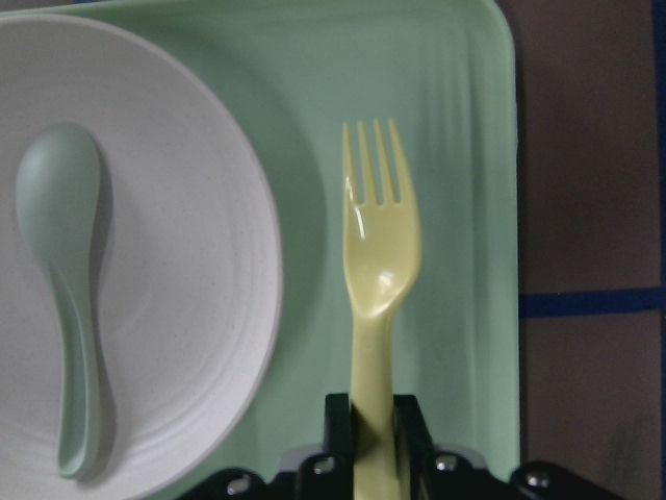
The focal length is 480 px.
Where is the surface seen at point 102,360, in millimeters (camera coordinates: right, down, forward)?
(-103, 49, 215)

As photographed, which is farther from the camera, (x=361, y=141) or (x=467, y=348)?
(x=467, y=348)

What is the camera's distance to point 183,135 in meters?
0.201

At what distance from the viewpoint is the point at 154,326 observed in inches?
8.34

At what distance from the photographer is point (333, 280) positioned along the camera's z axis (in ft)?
0.681

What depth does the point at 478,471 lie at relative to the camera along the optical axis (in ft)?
0.373

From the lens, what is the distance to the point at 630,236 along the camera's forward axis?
19.4 cm

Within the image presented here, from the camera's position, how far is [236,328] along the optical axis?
0.667 ft

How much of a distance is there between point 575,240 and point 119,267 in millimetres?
193

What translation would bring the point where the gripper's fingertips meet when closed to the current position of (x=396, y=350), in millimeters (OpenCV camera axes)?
(14, -16, 46)

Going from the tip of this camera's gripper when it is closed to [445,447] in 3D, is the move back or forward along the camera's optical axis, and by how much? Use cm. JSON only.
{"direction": "back", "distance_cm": 4.0}

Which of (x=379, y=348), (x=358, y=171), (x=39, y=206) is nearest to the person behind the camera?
(x=379, y=348)

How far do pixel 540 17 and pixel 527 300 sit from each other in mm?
115

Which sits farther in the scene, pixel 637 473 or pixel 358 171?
pixel 637 473

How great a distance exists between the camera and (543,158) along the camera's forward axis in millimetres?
197

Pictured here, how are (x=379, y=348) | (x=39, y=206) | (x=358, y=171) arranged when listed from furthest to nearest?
1. (x=39, y=206)
2. (x=358, y=171)
3. (x=379, y=348)

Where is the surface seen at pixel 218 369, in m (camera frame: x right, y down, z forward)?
(-0.049, 0.050, 0.205)

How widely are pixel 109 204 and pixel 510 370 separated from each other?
7.24 inches

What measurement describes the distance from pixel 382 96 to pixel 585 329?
0.419 ft

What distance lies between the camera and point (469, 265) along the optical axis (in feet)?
0.658

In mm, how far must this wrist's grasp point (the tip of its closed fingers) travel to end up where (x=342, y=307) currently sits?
59

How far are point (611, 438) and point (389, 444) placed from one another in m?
0.114

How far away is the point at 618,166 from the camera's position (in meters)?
0.194

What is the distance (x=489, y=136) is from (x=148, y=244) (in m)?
0.151

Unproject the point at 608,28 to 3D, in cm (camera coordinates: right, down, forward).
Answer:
(10.9, -8.9, 19.2)

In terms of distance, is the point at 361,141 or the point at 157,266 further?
the point at 157,266

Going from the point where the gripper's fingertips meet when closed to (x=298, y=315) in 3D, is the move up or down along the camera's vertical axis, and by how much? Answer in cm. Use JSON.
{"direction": "up", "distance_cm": 3.0}
